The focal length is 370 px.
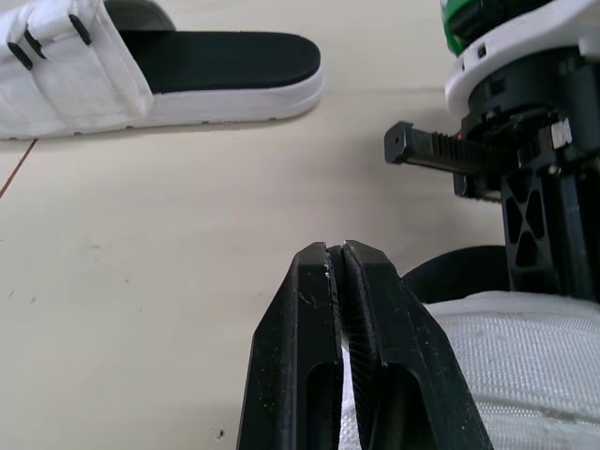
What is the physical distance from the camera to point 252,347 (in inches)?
2.56

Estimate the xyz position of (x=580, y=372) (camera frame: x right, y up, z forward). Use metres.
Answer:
(0.063, -0.033, 0.083)

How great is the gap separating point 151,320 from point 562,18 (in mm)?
184

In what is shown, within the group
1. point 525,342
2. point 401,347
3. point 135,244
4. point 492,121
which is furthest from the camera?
point 135,244

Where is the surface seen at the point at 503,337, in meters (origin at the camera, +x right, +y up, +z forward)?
(0.051, -0.028, 0.092)

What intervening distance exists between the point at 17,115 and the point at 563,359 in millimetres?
286

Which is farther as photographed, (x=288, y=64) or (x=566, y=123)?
(x=288, y=64)

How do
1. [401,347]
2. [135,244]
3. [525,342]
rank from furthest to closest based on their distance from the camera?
[135,244] > [525,342] > [401,347]

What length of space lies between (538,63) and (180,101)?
0.623 ft

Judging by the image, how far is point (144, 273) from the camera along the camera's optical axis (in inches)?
6.88

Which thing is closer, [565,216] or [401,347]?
[401,347]

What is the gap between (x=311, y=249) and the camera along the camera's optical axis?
8.8 centimetres

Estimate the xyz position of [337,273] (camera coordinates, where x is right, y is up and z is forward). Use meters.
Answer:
(0.008, -0.011, 0.086)

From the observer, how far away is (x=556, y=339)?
9.0 cm

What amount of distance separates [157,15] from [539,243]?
0.903ft

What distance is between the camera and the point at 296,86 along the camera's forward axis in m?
0.234

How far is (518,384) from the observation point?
0.273 feet

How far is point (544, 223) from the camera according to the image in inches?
4.58

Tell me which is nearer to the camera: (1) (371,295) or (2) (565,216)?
(1) (371,295)

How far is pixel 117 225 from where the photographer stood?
0.635 ft

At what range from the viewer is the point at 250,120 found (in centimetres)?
24.4

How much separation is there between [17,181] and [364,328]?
0.770ft
